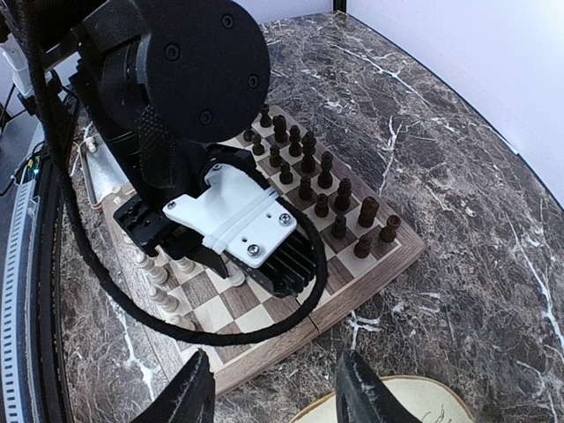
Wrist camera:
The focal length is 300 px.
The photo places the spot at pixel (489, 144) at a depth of 0.389m.
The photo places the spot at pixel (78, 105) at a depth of 0.552m.
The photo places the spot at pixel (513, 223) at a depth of 0.313m.
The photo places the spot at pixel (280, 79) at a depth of 0.509m.
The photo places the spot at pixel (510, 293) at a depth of 0.266m.
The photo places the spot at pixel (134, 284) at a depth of 0.293m.
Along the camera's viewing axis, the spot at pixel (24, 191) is 0.424m out.
